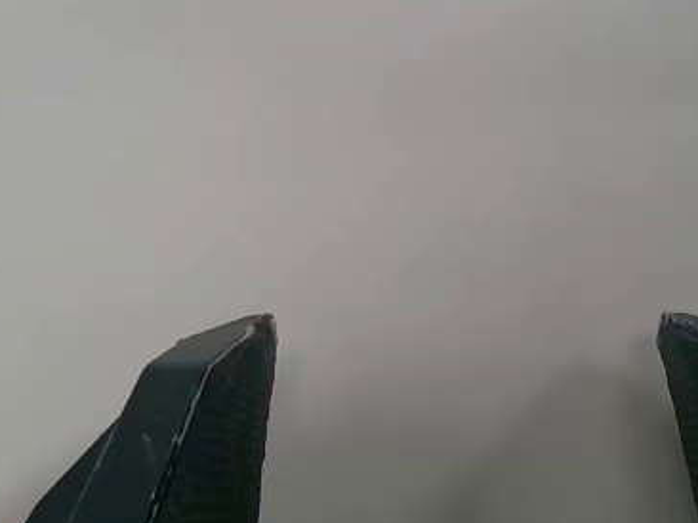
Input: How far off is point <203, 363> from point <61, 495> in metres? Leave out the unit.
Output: 0.019
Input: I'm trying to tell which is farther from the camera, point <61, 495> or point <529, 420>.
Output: point <529, 420>
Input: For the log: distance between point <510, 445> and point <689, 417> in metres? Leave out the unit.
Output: 0.025
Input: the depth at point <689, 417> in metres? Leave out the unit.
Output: 0.090
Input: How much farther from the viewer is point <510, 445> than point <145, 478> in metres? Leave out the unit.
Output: 0.041
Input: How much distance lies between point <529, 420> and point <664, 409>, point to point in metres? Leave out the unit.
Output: 0.019
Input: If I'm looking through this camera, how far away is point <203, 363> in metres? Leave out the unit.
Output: 0.079
